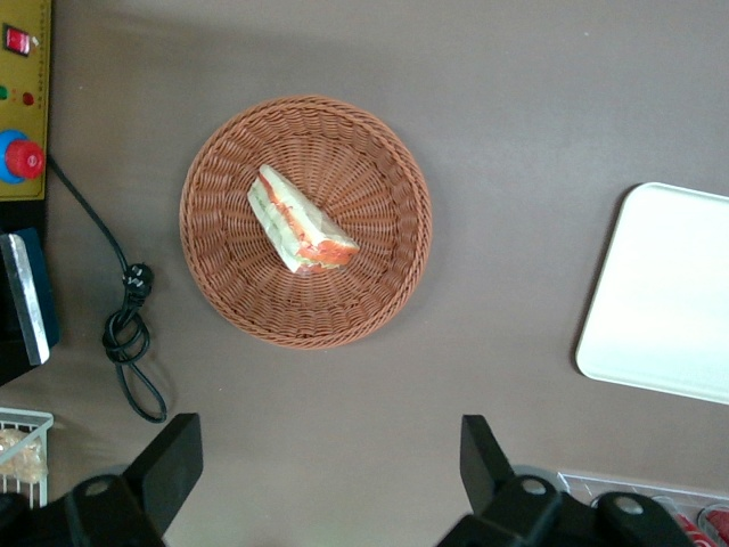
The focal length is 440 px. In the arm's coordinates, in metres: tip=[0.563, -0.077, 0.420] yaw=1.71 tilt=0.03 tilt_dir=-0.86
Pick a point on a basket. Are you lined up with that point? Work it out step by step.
Basket: pixel (376, 295)
Going straight down, the gripper lands at: (363, 263)
Gap right in the image: about 0.016 m
Gap up in the image: about -0.039 m
Image right, in the arm's axes = (cos(yaw), sin(yaw)) = (cos(1.71), sin(1.71)) = (-0.139, 0.990)
Image up, in the arm's axes = (-sin(yaw), cos(yaw)) = (-0.990, -0.139)
Move = gap right * image right + gap up * image up = 0.016 * (-0.139, 0.990) + (-0.039) * (-0.990, -0.139) = (0.036, 0.021) m
New position = tip + move = (0.563, -0.077) + (0.036, 0.021) = (0.599, -0.056) m
Distance to move = sqrt(0.036^2 + 0.021^2) = 0.042 m
Lined up (within 0.02 m)? 0.042 >= 0.02, so no
